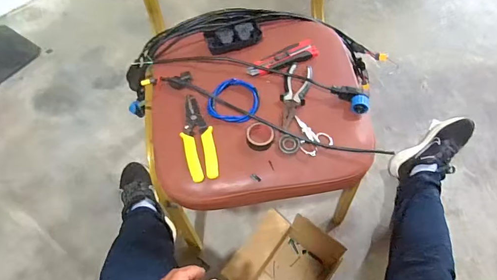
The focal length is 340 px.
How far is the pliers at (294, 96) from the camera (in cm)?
60.8
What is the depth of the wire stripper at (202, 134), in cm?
55.9
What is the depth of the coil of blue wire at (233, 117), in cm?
59.4
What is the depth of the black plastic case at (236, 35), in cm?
66.4
